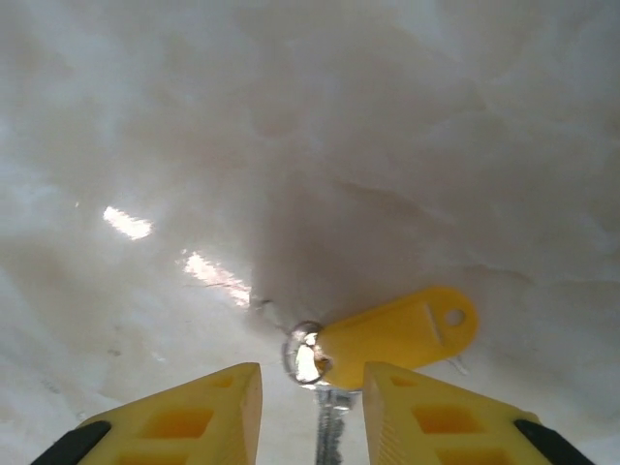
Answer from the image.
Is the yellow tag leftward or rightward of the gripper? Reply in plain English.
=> Going by the photo, right.
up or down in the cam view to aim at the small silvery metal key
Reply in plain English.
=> Down.
